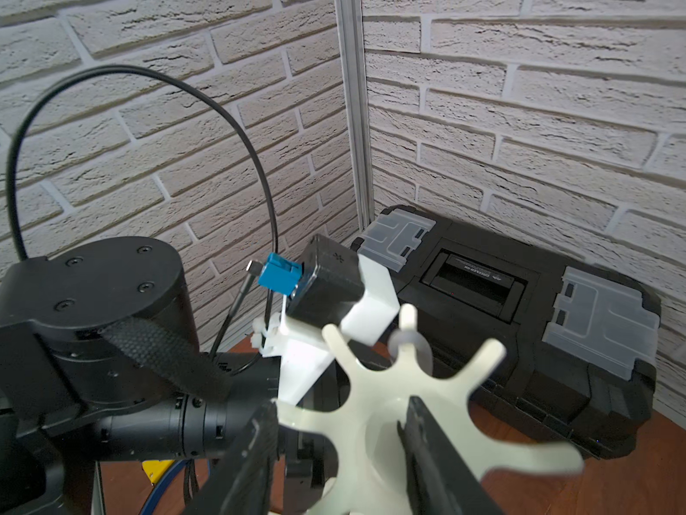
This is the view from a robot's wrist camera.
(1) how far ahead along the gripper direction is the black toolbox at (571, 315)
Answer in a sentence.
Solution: The black toolbox is 8.9 inches ahead.
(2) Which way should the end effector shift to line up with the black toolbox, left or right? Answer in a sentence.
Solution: The answer is right.
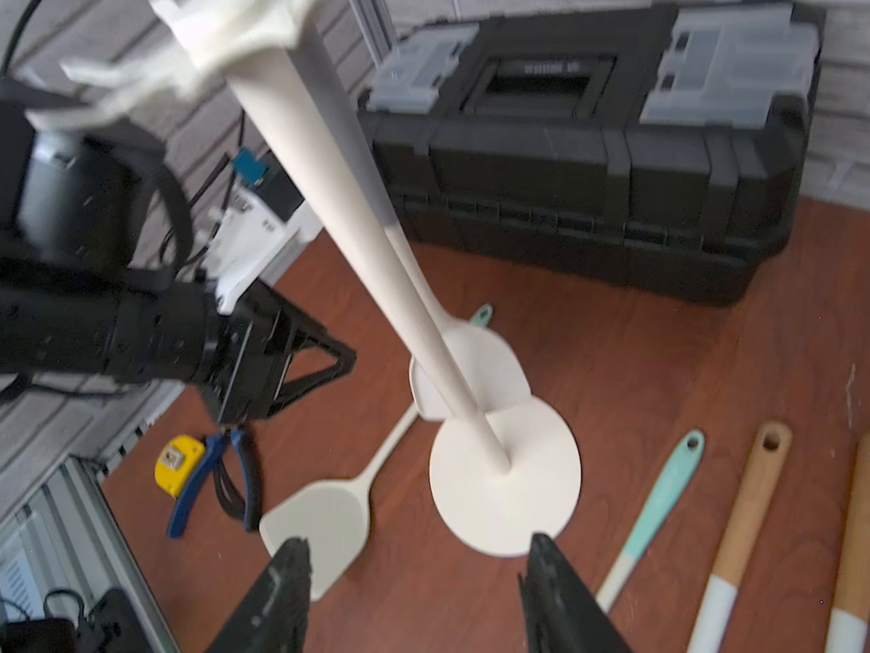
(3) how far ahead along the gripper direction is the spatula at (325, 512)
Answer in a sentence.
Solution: The spatula at (325, 512) is 10.0 inches ahead.
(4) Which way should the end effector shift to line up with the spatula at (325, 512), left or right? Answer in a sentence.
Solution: The answer is left.
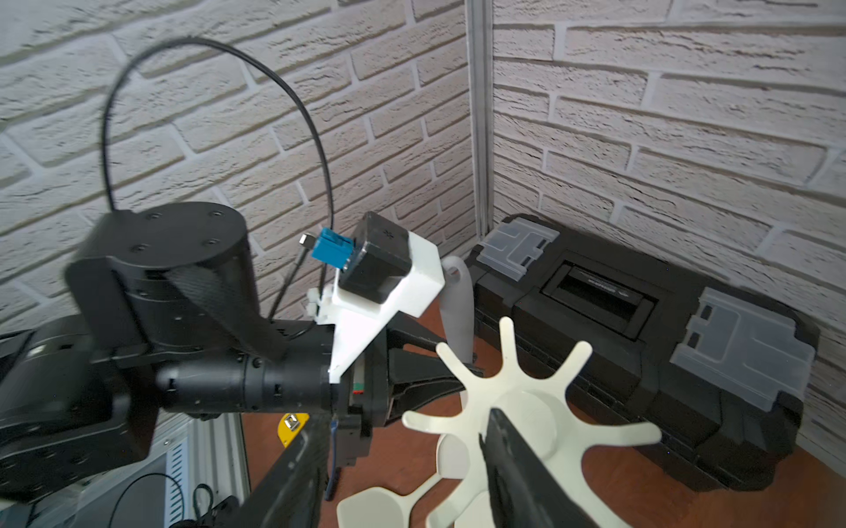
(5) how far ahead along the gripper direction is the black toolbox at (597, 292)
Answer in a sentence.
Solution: The black toolbox is 11.8 inches ahead.
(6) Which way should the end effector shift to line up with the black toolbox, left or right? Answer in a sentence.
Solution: The answer is right.
